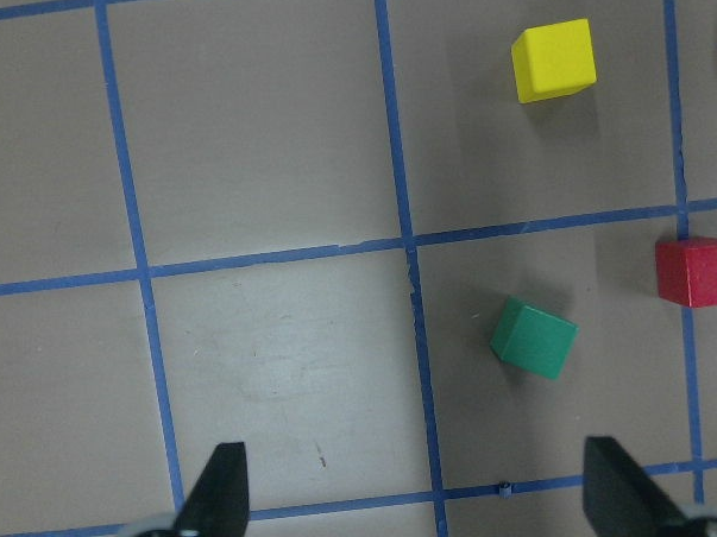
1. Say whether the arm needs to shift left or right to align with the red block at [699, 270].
Easy: right.
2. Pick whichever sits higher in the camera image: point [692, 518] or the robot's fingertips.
The robot's fingertips are higher in the camera image.
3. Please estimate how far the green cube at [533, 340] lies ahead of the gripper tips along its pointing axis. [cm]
Close to 29.1cm.
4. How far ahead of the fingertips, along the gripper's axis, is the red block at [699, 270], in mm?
The red block at [699, 270] is 285mm ahead.
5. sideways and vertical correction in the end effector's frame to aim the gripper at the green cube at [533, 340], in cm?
The in-plane displacement from the gripper axis to the green cube at [533, 340] amounts to 12.4cm to the right and 4.5cm down.
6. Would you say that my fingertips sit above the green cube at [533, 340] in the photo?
No.
